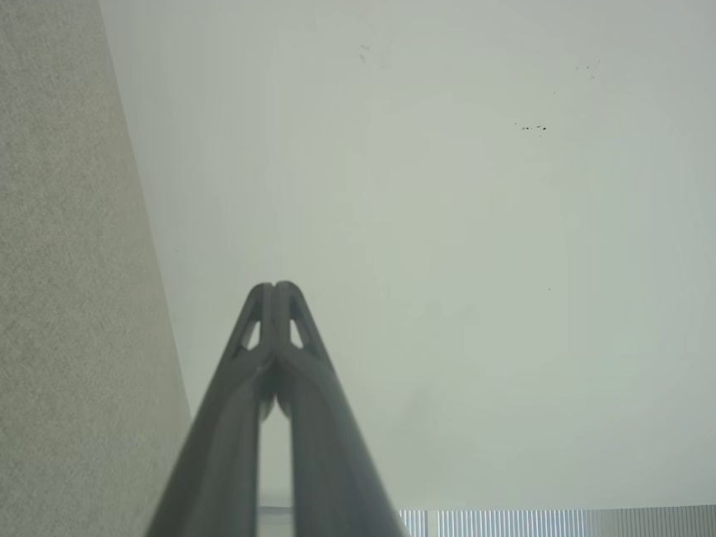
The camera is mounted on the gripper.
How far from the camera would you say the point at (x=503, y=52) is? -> About 0.553 m.
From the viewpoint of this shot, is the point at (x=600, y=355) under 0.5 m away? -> no
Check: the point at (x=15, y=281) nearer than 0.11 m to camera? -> no
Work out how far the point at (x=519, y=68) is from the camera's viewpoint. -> I'd say 0.566 m.
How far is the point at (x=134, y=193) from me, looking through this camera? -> Around 0.324 m.
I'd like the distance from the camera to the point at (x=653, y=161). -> Estimated at 0.654 m.
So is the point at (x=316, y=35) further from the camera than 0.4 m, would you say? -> yes
